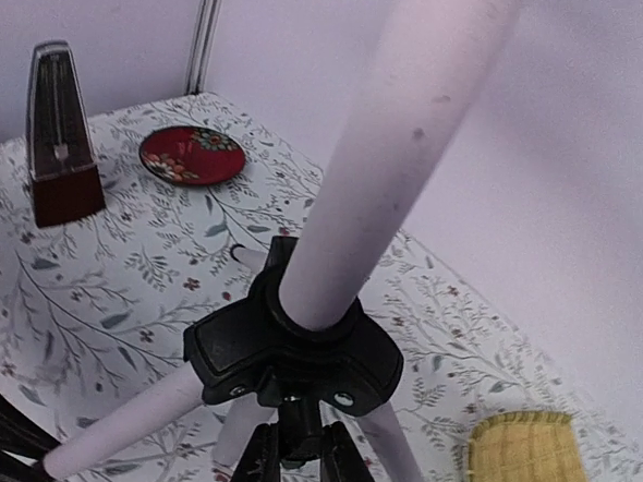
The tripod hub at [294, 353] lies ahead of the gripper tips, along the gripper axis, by 0.006 m.
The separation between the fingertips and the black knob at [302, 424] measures 0.012 m.
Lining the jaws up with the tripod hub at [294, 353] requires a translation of 0.002 m left and 0.026 m up.
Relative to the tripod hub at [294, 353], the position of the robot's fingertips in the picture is lower.
